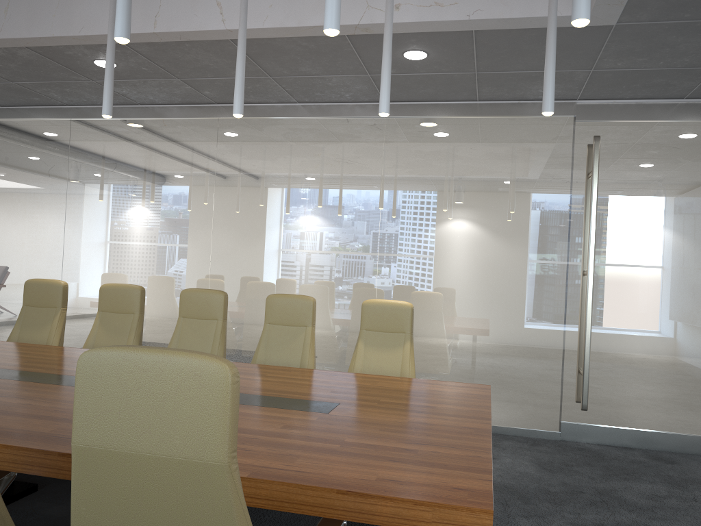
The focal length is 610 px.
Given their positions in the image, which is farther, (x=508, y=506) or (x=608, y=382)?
(x=608, y=382)

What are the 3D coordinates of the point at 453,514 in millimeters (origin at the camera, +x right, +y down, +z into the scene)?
(330, 806, 1945)

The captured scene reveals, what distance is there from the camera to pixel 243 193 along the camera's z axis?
7.08m

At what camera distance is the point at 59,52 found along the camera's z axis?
18.4ft

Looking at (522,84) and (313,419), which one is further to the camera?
(522,84)

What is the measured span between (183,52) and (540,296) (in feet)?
13.9

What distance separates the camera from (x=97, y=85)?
6.64 m

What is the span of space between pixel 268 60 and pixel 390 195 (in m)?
1.99

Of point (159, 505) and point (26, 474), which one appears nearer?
point (159, 505)

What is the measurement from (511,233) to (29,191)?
5958 mm

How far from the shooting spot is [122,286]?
541 centimetres

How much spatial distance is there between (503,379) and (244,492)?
15.5 ft

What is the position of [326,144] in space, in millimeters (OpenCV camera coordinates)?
(-275, -1345, 6872)

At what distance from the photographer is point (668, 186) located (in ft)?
20.0

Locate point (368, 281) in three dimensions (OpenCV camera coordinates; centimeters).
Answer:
(20, 20, 673)

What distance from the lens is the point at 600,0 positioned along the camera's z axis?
157 inches

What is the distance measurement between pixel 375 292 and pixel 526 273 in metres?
1.61

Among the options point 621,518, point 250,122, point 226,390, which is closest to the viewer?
point 226,390

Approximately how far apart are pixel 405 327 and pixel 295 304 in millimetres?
931

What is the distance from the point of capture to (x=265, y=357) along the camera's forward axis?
501 cm

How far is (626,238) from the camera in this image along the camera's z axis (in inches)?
243

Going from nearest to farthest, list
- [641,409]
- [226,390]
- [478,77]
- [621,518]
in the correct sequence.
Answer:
[226,390], [621,518], [478,77], [641,409]

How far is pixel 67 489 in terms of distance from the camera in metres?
4.24
